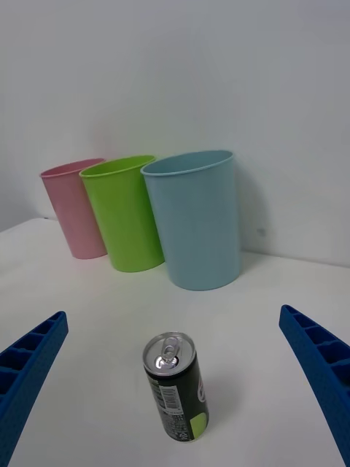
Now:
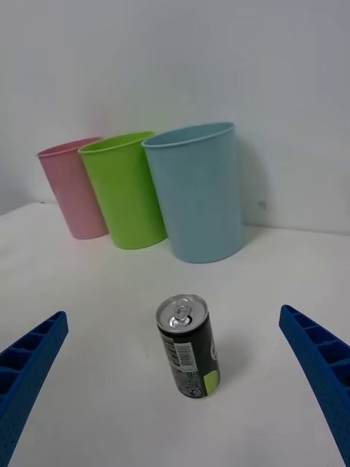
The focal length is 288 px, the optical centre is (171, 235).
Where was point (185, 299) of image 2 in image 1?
[173, 337]
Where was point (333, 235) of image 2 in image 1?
[333, 266]
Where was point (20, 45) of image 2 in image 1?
[30, 68]
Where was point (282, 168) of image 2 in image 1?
[281, 197]
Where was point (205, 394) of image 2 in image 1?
[192, 438]
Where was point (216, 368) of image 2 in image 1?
[204, 410]
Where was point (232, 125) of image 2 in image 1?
[231, 154]
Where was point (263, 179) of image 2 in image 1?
[262, 206]
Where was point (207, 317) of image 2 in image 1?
[194, 358]
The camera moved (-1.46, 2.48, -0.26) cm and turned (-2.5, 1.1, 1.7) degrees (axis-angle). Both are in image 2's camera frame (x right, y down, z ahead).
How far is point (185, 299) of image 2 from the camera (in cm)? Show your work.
Match in image 1: (173, 337)
Lens distortion: small
Without the rotation = (173, 337) rotated by (2.5, -1.1, -1.7) degrees = (170, 323)
Disparity in y = 323 − 299 = 24 px
Pixels from centre = 323 − 235 = 88 px
Depth = (focal length × move down − pixels from centre × move ahead) ÷ disparity = (288 × 2.48 − 88 × (-0.26)) ÷ 24 = (714.24 − (-22.88)) ÷ 24 = 737.12 ÷ 24 = 30.7 cm
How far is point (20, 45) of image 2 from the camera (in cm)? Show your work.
Match in image 1: (30, 68)
Lens distortion: too large to triangulate
Depth ≈ 75.4 cm
